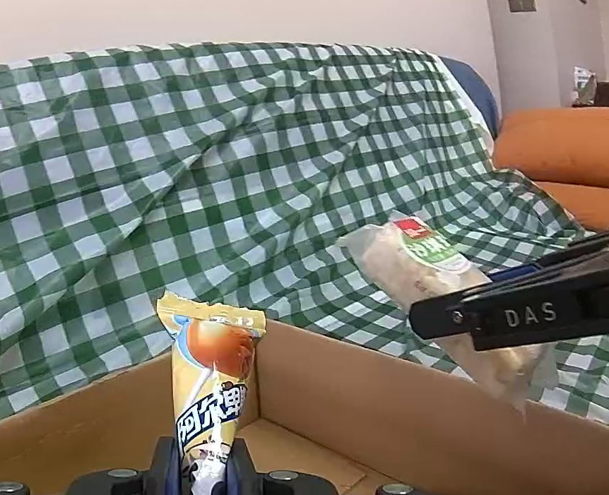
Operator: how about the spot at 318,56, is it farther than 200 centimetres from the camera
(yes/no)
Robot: no
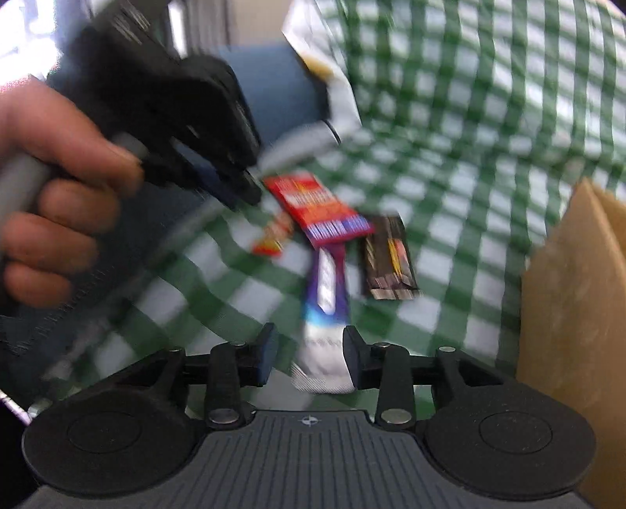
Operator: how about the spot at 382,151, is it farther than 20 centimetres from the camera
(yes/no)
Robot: yes
